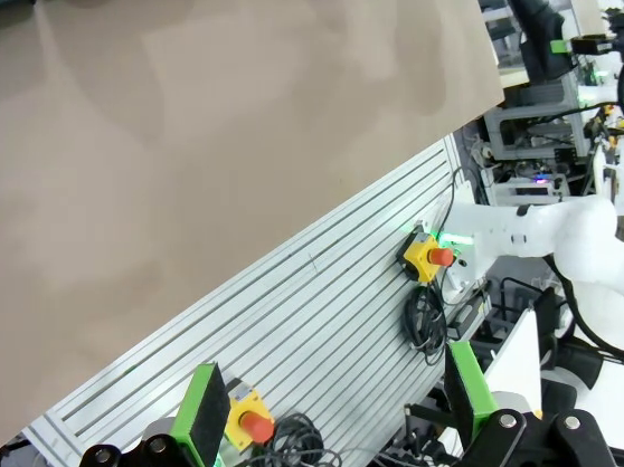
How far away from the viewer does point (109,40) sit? 33.6 cm
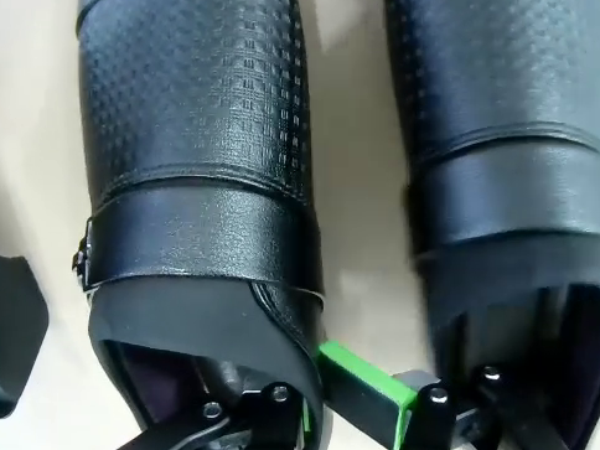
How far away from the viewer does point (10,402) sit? 18.0 cm
